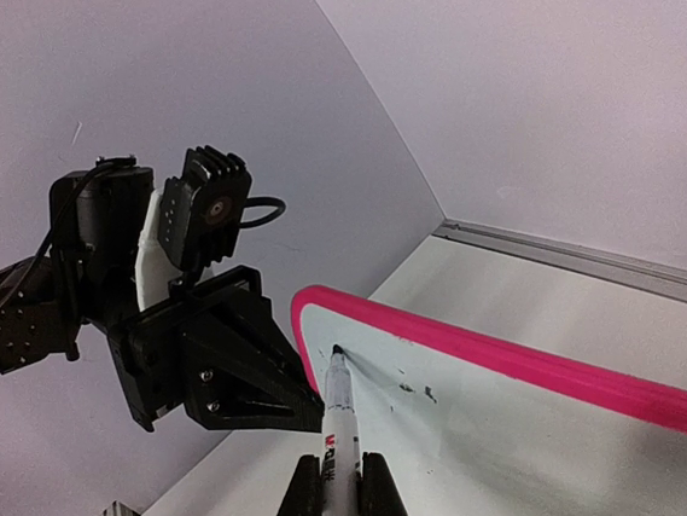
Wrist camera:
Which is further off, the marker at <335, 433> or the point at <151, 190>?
The farther one is the point at <151, 190>.
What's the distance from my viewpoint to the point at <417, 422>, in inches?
That's 4.7 inches.
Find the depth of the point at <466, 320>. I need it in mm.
Roughly 504 millimetres.
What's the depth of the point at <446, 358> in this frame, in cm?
Roughly 9.9 centimetres.
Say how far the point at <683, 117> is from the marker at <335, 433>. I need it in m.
My estimate is 0.393 metres.
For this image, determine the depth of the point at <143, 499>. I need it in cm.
Somewhere near 54.0 centimetres.
